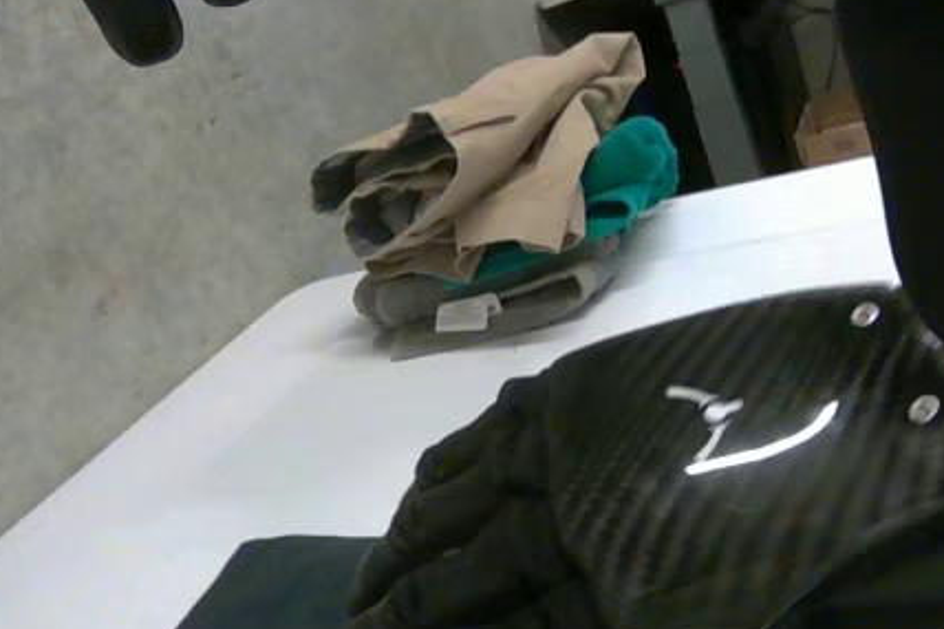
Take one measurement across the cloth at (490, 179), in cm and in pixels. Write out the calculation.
True size ~ 22.5 cm
Opposite edges: (354, 250), (619, 114)
Apparent size = sqrt((619 - 354)**2 + (250 - 114)**2) = 298 px
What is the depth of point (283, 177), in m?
1.02
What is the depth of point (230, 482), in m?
0.59
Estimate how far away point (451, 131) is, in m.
0.56
